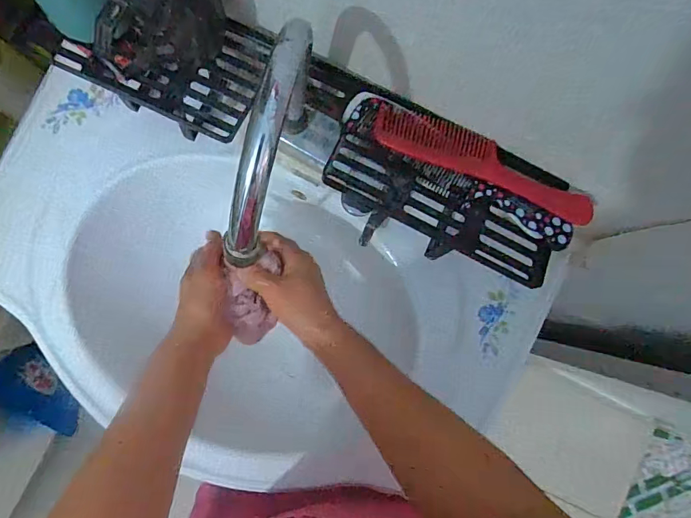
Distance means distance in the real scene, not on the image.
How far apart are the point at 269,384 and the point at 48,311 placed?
0.262 m

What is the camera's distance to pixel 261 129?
0.740ft

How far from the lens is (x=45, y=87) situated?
1.511 feet

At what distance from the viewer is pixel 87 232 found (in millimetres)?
477

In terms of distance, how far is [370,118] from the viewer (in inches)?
15.41

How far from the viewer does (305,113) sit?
448 mm

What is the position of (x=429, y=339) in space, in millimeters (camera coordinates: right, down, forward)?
(92, 88, 494)

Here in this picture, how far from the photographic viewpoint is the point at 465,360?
501mm

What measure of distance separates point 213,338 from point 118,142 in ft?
0.829

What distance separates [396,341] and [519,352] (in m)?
0.134

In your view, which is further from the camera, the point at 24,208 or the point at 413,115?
the point at 24,208

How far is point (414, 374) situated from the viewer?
0.502 meters

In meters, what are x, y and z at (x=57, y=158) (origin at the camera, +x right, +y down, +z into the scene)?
(-0.310, -0.108, 0.466)

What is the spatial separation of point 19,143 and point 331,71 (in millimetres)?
342

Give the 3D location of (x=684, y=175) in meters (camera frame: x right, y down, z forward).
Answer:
(0.303, -0.075, 0.412)

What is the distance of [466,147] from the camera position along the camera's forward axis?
15.78 inches

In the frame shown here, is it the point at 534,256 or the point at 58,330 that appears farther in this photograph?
the point at 58,330

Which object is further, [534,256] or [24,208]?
[24,208]

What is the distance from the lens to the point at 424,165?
396 mm

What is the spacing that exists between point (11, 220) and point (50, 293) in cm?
8.8

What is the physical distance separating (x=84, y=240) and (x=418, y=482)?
413mm
